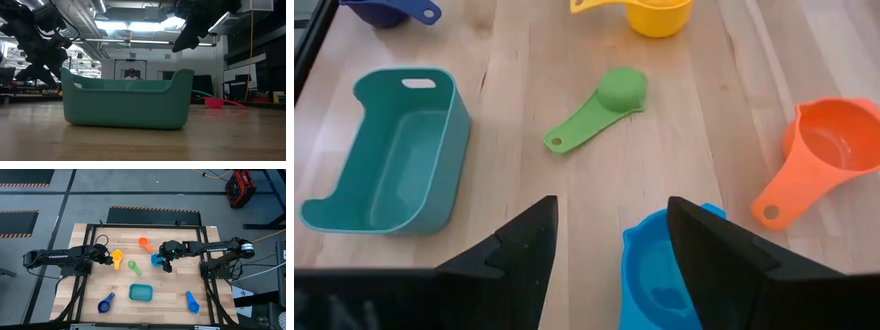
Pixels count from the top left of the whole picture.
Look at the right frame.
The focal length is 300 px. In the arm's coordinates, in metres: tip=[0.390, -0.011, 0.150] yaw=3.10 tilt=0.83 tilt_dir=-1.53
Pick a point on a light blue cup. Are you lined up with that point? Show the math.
Light blue cup: pixel (661, 274)
Where the gripper would land, going straight down: (614, 270)
Error right in the image ~ 0.036 m
Error up in the image ~ -0.005 m
Image right, in the arm's axes = (cos(yaw), sin(yaw)) = (cos(3.10), sin(3.10)) = (-0.999, 0.042)
Image up, in the arm's axes = (-sin(yaw), cos(yaw)) = (-0.042, -0.999)
Move = error right * image right + error up * image up = 0.036 * (-0.999, 0.042) + (-0.005) * (-0.042, -0.999) = (-0.036, 0.007) m
Goal = tip + move = (0.390, -0.011) + (-0.036, 0.007) = (0.354, -0.004) m
Distance to move = sqrt((-0.036)**2 + 0.007**2) = 0.037 m
Lined up (within 0.02 m)? 0.037 >= 0.02, so no
